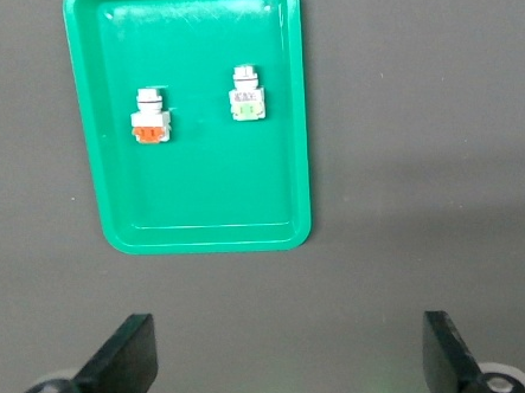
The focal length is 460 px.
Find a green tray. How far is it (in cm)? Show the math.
Position in the image: (223, 187)
Endpoints: (82, 119), (305, 106)
Apparent span = √((305 - 82)² + (119 - 106)²) = 223 px
Real span ≈ 26.5 cm
Distance = focal length · real span / apparent span = 460 · 26.5 / 223 = 54.7 cm
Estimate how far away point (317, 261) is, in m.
0.614
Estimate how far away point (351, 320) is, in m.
0.637
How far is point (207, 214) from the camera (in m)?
0.598
